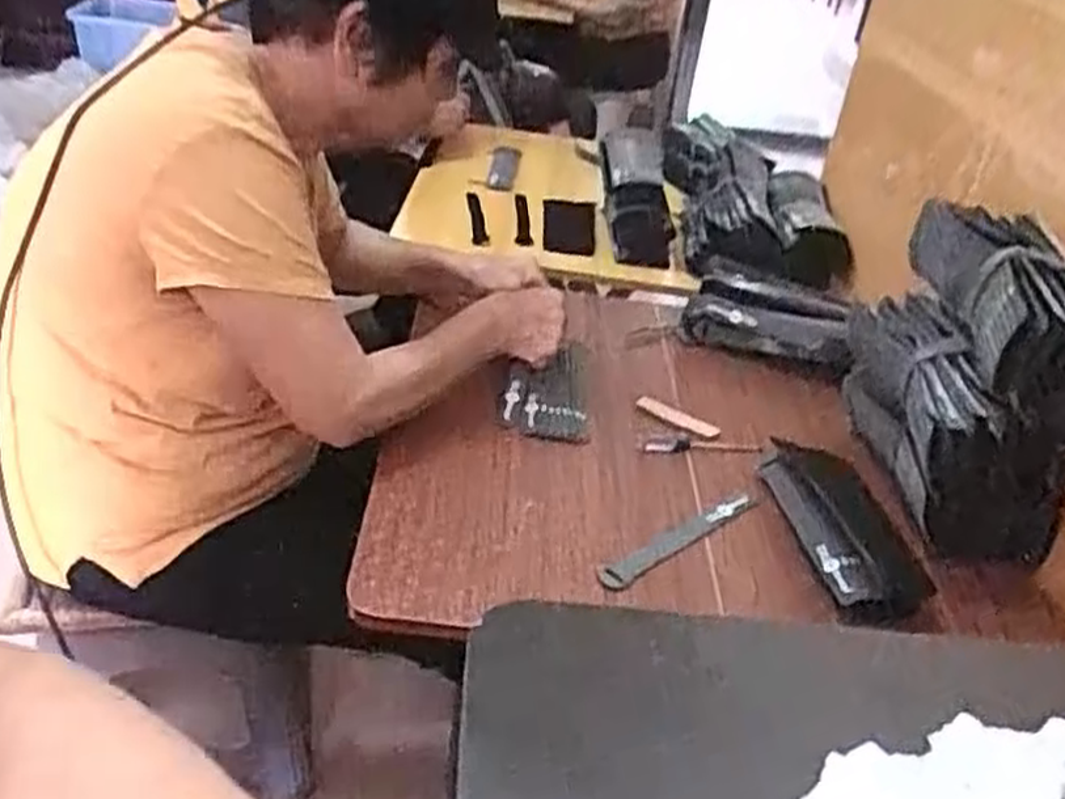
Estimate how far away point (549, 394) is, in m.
0.93
